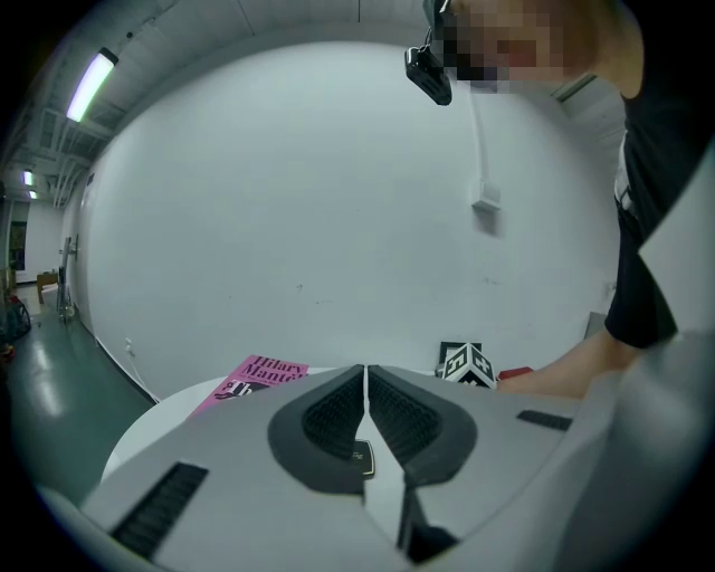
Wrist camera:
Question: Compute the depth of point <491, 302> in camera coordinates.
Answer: ~47 centimeters

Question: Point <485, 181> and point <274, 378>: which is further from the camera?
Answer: point <485, 181>

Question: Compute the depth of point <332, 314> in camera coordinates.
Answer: ~47 centimeters

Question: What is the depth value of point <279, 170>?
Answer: ~42 centimeters

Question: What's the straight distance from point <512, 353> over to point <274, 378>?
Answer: ~79 centimeters

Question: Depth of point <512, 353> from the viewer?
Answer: ~49 centimeters

